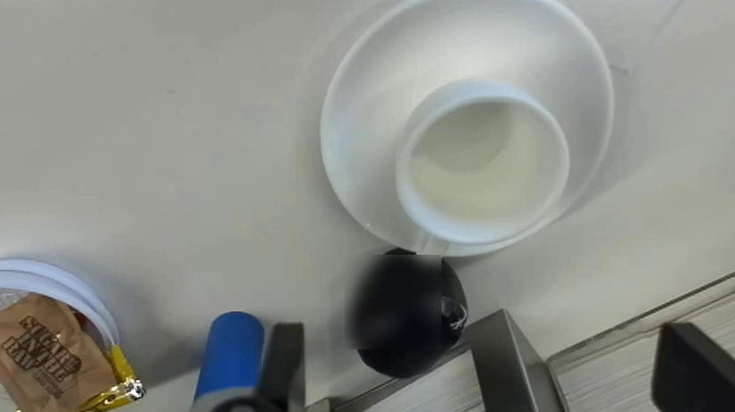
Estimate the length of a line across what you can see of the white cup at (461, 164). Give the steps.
True span ≈ 6.3 cm
Edges: (396, 180), (566, 141)
Span in the image = √((566 − 396)² + (180 − 141)²) = 174 px
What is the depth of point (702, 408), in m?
0.139
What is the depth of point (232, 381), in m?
0.306
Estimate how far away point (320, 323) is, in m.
0.354
